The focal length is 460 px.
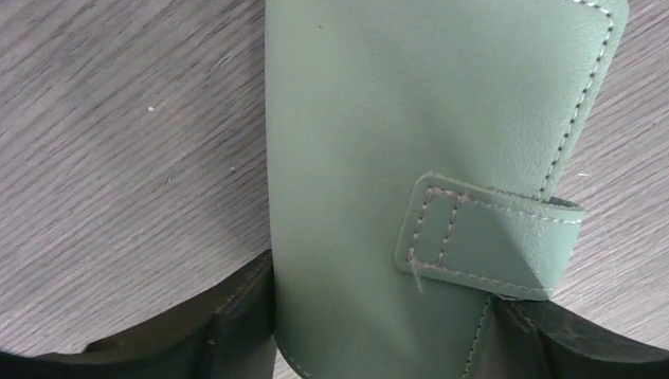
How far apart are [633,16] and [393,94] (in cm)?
8.2

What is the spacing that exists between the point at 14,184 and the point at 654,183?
199 mm

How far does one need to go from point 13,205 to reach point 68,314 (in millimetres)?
43

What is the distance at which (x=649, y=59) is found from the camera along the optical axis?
12.6 centimetres

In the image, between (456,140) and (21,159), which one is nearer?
(456,140)

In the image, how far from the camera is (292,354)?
0.122 meters

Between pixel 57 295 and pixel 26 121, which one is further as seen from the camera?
pixel 57 295

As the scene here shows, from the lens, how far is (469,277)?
98 mm

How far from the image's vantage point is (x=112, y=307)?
0.518 feet

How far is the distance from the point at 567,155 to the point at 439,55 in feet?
0.107

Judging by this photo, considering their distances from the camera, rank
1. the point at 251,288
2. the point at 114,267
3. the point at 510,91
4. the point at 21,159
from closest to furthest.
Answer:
the point at 510,91 → the point at 251,288 → the point at 21,159 → the point at 114,267

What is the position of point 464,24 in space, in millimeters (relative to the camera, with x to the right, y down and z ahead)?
(24, -31, 84)

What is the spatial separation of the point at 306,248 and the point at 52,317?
0.338 feet

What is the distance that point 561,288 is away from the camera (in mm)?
172

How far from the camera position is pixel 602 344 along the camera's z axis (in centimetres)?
6.7

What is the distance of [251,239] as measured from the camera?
14.8 cm

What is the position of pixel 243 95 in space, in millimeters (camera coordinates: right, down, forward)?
(-23, -25, 124)

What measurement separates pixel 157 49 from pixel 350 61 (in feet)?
0.176

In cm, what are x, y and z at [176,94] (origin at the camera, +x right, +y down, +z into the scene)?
(-4.0, -2.4, 12.3)

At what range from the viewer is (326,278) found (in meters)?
0.109

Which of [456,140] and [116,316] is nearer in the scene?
[456,140]

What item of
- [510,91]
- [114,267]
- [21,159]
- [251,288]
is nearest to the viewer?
[510,91]

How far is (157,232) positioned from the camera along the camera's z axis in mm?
144
